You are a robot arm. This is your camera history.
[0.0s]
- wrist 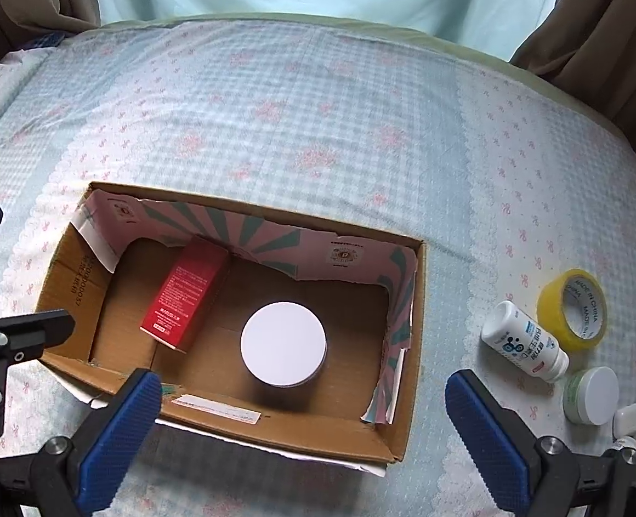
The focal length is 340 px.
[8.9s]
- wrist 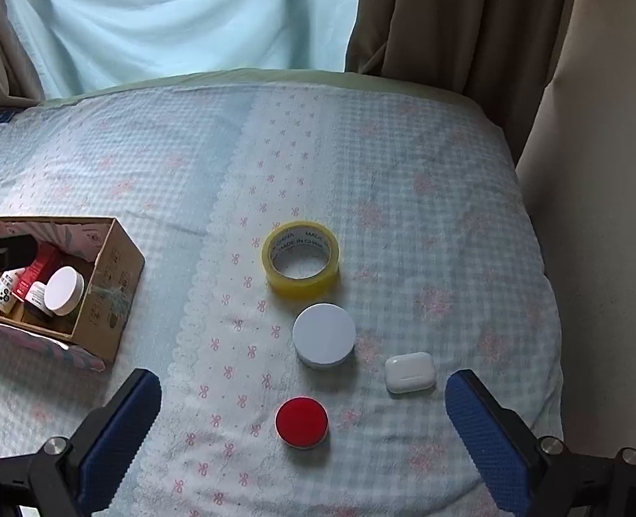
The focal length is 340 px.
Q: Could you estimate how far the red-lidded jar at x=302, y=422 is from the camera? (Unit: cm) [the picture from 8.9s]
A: 30.7
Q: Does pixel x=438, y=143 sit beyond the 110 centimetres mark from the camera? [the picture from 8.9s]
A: No
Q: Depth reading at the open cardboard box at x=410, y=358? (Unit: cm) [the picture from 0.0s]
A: 22.0
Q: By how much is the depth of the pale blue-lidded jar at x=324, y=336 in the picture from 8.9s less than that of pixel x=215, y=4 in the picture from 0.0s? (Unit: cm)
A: 38.8
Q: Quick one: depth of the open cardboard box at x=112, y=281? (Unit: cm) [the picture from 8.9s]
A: 36.7
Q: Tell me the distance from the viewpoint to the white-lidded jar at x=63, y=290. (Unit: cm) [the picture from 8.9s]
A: 36.0
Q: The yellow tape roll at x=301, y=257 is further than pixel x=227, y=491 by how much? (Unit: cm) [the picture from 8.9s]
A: 16.2
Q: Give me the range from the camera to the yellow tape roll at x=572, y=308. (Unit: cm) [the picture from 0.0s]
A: 33.4
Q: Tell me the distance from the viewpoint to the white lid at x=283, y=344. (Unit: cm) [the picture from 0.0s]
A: 25.9
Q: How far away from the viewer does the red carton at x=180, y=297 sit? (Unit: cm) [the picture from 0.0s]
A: 28.5
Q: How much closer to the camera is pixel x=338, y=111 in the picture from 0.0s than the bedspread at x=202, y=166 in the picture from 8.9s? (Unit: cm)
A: 10.7
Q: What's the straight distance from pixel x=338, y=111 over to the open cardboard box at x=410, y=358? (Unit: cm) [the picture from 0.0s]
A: 35.4
